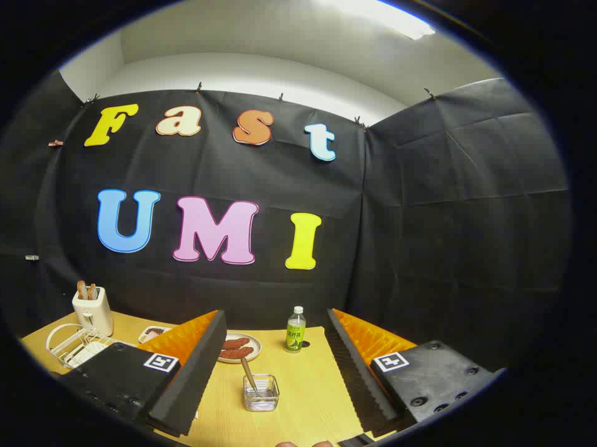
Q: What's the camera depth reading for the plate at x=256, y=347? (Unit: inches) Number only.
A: 22.0
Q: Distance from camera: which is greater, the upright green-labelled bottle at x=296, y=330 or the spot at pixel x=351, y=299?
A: spot at pixel x=351, y=299
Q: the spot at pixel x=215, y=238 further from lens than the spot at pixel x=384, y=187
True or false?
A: False
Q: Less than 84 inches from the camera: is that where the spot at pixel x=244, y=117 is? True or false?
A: True
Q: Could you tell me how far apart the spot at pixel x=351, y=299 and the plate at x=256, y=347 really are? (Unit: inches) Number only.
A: 25.0
